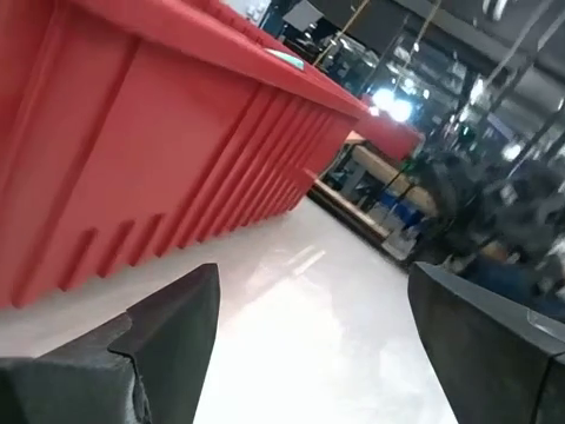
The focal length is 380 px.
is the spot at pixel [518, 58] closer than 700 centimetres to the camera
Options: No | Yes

Yes

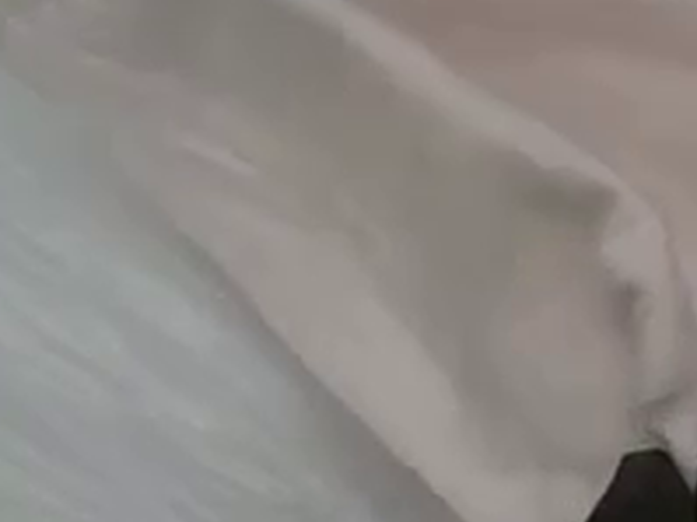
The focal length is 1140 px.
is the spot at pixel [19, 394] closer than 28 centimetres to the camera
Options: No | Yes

Yes

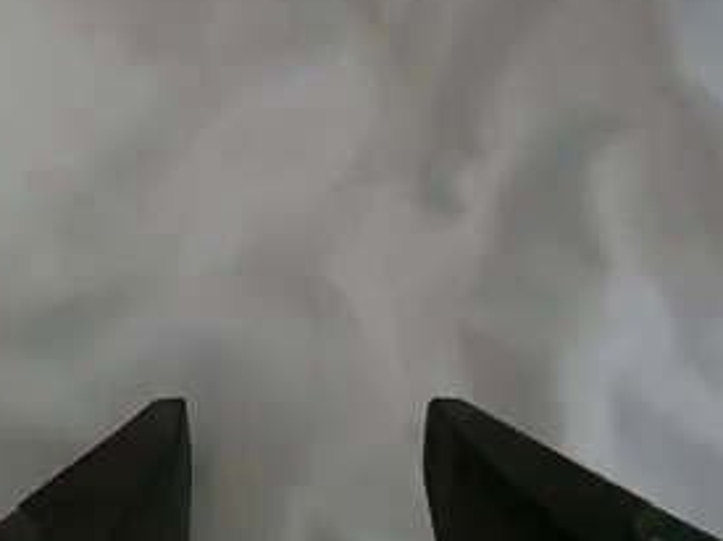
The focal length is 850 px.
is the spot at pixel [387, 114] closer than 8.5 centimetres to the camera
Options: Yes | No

No

